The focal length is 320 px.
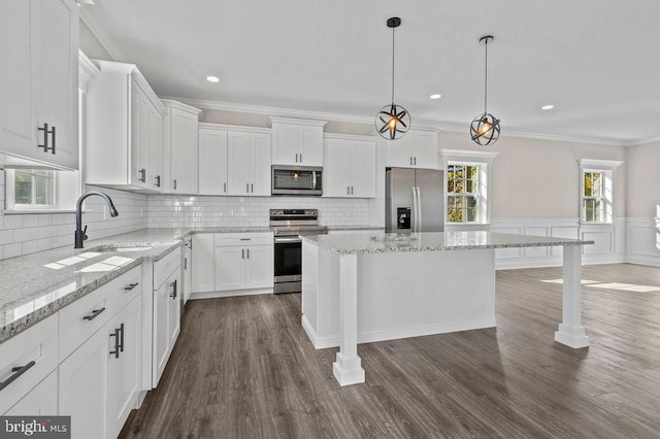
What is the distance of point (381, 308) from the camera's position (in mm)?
2869

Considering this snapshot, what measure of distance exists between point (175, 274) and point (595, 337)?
3.77 m

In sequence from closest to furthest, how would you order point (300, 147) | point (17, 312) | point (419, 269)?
point (17, 312) < point (419, 269) < point (300, 147)

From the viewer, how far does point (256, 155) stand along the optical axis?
15.2 ft

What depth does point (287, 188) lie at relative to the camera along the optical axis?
472 cm

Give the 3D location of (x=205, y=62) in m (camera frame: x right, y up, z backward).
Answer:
(-1.35, 1.70, -3.45)

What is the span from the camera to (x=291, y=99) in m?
4.53

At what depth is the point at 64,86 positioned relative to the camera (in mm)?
1604

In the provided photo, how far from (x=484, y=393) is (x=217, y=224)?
3976mm

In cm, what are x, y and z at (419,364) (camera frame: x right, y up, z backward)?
(68, -111, -244)

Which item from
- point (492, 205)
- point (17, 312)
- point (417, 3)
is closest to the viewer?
point (17, 312)

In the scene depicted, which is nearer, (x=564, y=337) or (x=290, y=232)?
(x=564, y=337)

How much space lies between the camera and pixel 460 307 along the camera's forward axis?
3098 millimetres

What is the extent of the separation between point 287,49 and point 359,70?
2.89 ft

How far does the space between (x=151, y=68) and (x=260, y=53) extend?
4.46 feet

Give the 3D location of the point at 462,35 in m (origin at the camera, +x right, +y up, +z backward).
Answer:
(1.21, 1.69, -2.92)

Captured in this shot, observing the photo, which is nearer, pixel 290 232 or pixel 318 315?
pixel 318 315

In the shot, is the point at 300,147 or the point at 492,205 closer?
the point at 300,147

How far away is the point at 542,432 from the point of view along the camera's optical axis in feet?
5.50

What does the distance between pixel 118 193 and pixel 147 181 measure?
491 mm

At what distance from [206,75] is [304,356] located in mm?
3308

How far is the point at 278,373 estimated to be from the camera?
2.29 metres

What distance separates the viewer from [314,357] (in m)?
2.54
